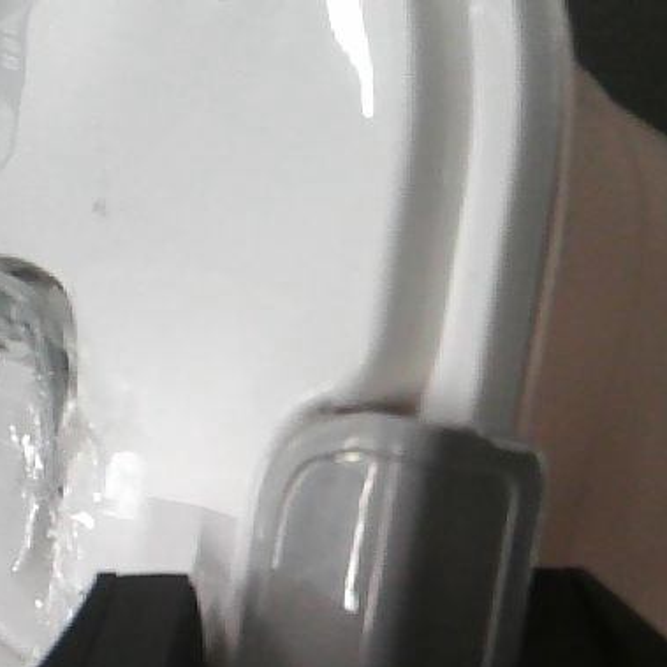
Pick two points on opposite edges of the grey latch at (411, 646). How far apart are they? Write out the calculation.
Actual size ≈ 3.1 cm
Opposite edges: (237, 615), (513, 664)
Size in the image = √((513 - 237)² + (664 - 615)²) = 280 px
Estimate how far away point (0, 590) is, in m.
0.176
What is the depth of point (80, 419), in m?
0.154
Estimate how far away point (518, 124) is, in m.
0.092
